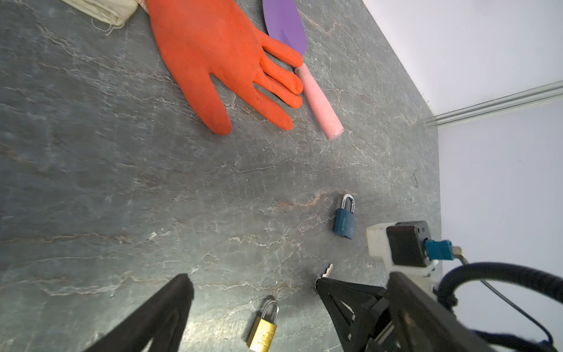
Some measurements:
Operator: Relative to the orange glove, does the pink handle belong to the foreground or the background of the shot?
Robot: The background.
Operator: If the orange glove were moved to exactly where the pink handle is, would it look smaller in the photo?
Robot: Yes.
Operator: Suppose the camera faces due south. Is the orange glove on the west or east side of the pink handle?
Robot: East.
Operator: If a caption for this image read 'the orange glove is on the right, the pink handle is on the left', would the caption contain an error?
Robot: Yes.
